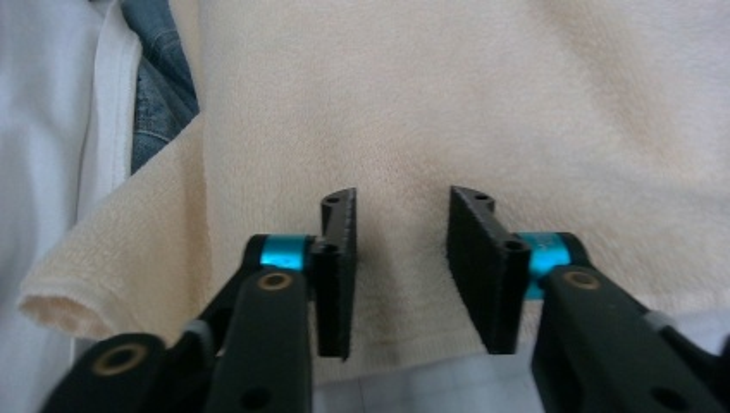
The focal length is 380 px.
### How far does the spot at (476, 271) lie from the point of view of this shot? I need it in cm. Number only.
8.6

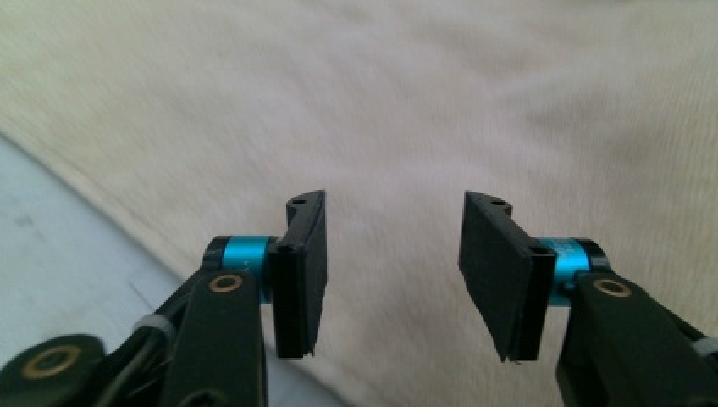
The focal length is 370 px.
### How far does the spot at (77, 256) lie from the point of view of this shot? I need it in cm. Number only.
13.9

